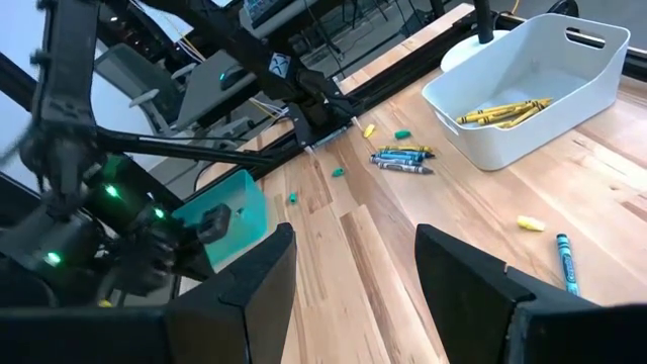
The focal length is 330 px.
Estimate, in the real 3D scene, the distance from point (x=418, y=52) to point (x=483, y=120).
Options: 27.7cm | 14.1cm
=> 27.7cm
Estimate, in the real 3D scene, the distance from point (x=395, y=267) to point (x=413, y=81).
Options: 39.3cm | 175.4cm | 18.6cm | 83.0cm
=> 39.3cm
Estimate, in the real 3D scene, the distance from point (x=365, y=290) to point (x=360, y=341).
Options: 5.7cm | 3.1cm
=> 5.7cm
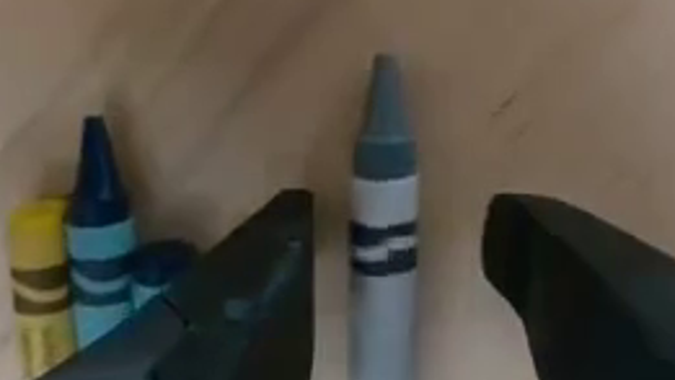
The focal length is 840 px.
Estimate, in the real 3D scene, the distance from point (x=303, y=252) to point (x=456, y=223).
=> 2.2cm
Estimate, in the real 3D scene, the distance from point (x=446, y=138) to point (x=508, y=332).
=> 2.6cm
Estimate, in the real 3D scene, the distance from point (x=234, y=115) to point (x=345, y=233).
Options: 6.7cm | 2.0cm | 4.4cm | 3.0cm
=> 2.0cm
